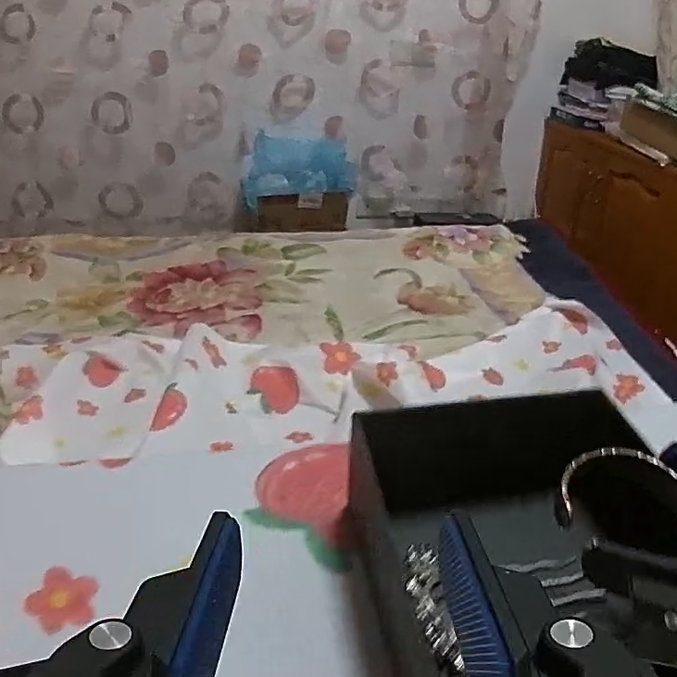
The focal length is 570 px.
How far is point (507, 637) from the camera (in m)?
0.078
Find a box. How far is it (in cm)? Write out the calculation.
Position in the image: (314, 211)
Edges: (254, 214), (348, 211)
Size in pixels = sqrt((348 - 254)^2 + (214 - 211)^2) = 94 px
Real size: about 30.6 cm
Depth = focal length * real size / size in pixels = 570 * 30.6 / 94 = 185.6 cm
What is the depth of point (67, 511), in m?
0.258
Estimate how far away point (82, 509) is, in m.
0.261
